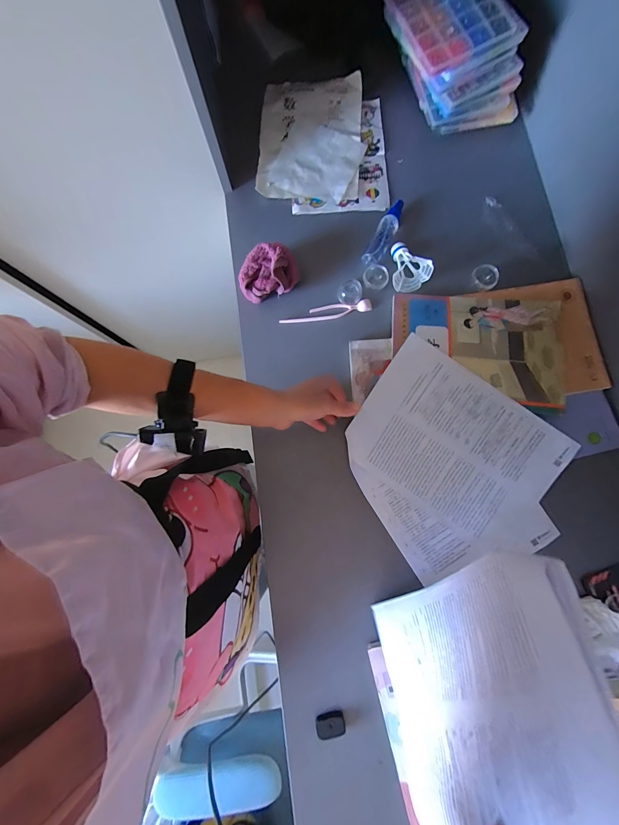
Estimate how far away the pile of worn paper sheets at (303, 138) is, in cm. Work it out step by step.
Edges: (331, 79), (331, 205)
True span across the view ≈ 23.7 cm
Apparent span = 205 - 79 = 126 px
Focal length ≈ 320 px
Distance = focal length * true span / apparent span = 320 * 23.7 / 126 = 60.2 cm
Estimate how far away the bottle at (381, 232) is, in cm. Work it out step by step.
Edges: (400, 199), (366, 266)
True span across the view ≈ 13.2 cm
Apparent span = sqrt((400 - 366)^2 + (266 - 199)^2) = 75 px
Distance = focal length * true span / apparent span = 320 * 13.2 / 75 = 56.3 cm
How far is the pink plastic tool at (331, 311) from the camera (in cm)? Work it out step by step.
Edges: (279, 324), (371, 303)
True span across the view ≈ 15.9 cm
Apparent span = sqrt((371 - 279)^2 + (324 - 303)^2) = 94 px
Distance = focal length * true span / apparent span = 320 * 15.9 / 94 = 54.1 cm
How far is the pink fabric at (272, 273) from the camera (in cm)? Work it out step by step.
Edges: (237, 277), (299, 277)
True span across the view ≈ 10.1 cm
Apparent span = 299 - 237 = 62 px
Distance = focal length * true span / apparent span = 320 * 10.1 / 62 = 52.1 cm
